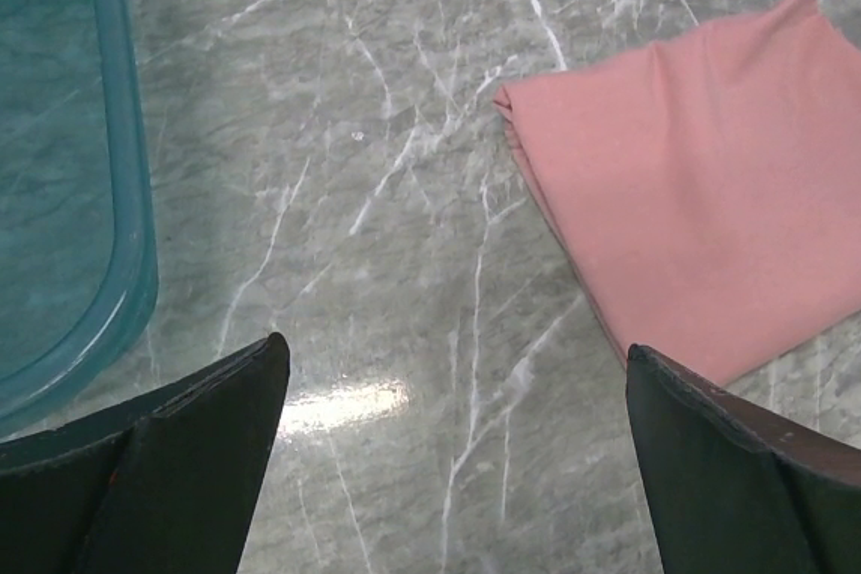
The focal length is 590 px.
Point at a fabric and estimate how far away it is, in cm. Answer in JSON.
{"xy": [726, 205], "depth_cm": 37.0}
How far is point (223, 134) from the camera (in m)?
0.36
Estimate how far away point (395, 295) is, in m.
0.34
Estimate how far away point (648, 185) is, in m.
0.36
